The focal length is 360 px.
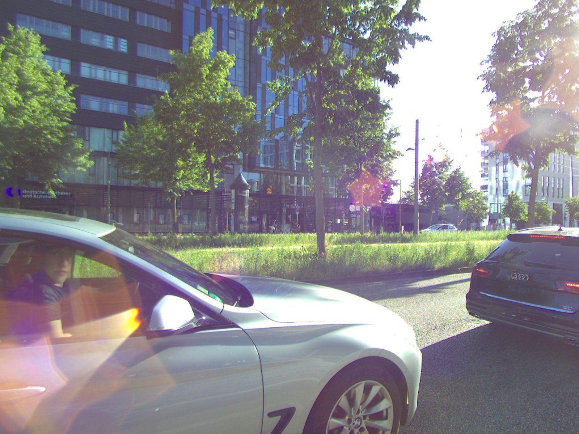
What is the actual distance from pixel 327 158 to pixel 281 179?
28.1 m

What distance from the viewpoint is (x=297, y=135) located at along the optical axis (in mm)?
8700

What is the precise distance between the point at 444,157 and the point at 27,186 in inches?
1784

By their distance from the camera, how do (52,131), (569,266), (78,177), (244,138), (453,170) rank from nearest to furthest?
(569,266)
(244,138)
(52,131)
(453,170)
(78,177)

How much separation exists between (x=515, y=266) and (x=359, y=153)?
18.5 metres

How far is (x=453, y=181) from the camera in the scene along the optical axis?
88.4 ft

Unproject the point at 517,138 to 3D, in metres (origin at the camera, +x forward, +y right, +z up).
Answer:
(12.52, 8.36, 2.78)

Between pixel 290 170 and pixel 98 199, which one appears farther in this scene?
pixel 290 170

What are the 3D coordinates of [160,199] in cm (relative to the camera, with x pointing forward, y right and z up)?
(4241, -1478, 193)

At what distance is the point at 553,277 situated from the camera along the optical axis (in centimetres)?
371

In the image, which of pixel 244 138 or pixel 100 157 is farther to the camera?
pixel 100 157

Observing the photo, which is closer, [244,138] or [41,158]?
[244,138]

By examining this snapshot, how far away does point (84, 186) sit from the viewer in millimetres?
39011

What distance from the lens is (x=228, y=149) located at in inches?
754

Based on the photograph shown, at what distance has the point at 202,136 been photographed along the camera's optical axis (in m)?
18.7

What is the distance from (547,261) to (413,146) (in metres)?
24.1

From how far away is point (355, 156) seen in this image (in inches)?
866

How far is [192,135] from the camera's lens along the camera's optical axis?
59.4ft

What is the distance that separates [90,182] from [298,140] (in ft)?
122

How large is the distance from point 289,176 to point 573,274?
51.6m

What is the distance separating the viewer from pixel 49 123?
78.2 ft

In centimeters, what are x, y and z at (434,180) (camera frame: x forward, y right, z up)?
(4102, 1714, 419)

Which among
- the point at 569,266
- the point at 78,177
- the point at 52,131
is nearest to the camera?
the point at 569,266
